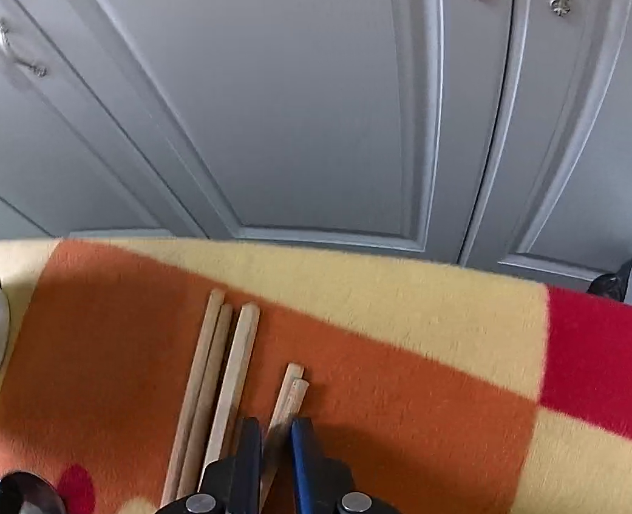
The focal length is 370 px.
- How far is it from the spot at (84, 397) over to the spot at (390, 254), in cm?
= 53.0
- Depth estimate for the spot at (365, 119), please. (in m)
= 0.380
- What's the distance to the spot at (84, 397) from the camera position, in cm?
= 14.0
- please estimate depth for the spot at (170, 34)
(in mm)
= 300
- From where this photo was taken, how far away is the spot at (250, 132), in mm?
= 423
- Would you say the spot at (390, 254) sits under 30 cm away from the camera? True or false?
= false
